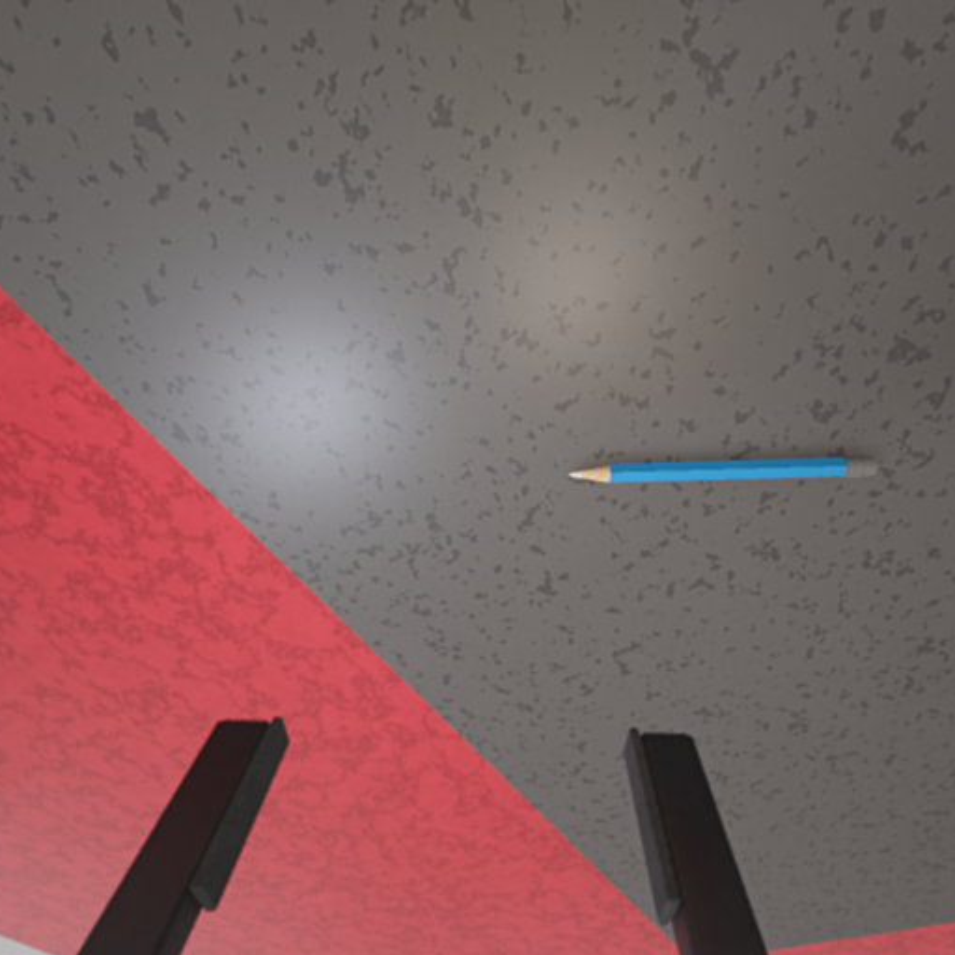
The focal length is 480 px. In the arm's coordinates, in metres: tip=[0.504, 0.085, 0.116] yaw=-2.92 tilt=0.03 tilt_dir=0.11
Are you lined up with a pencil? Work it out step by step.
Pencil: pixel (733, 469)
Going straight down, the gripper lands at: (496, 478)
Error right in the image ≈ 0.108 m
Error up in the image ≈ 0.016 m
Image right, in the arm's axes = (cos(yaw), sin(yaw)) = (cos(-2.92), sin(-2.92)) = (-0.976, -0.220)
Image up, in the arm's axes = (-sin(yaw), cos(yaw)) = (0.220, -0.976)
Move = error right * image right + error up * image up = 0.108 * (-0.976, -0.220) + 0.016 * (0.220, -0.976) = (-0.102, -0.039) m
Target = tip + move = (0.504, 0.085) + (-0.102, -0.039) = (0.402, 0.046) m
Length of the move = sqrt((-0.102)^2 + (-0.039)^2) = 0.109 m
Lined up (within 0.02 m)? 0.109 >= 0.02, so no
